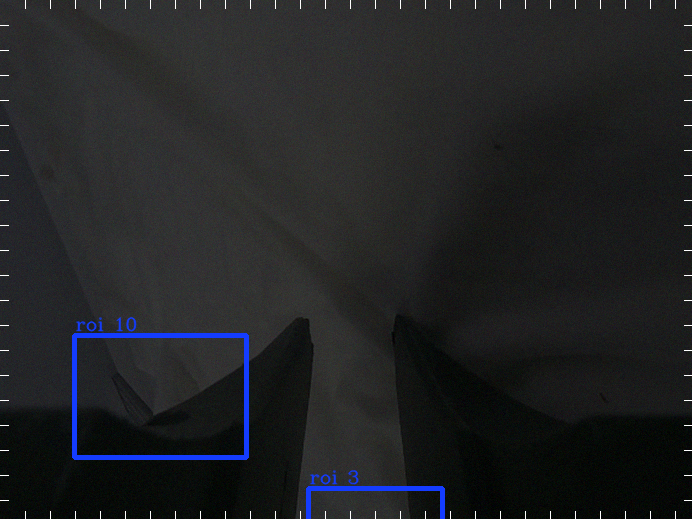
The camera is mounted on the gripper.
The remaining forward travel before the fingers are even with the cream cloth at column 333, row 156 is 4 centimetres.
